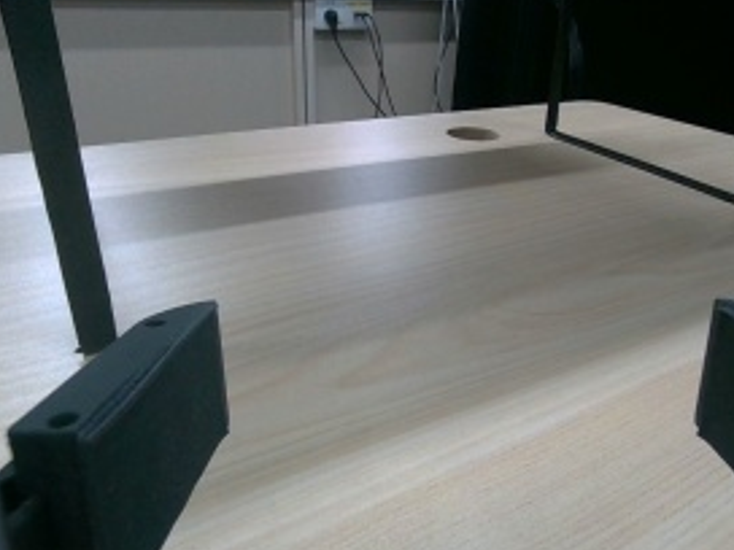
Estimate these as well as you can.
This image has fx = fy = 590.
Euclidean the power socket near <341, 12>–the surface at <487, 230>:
1326 millimeters
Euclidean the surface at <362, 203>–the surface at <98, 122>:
1250 millimeters
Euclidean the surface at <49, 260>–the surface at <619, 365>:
222 millimeters
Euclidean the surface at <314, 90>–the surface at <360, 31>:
194 millimeters
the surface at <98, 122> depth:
1366 millimeters
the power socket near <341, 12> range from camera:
1450 millimeters
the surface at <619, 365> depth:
186 millimeters
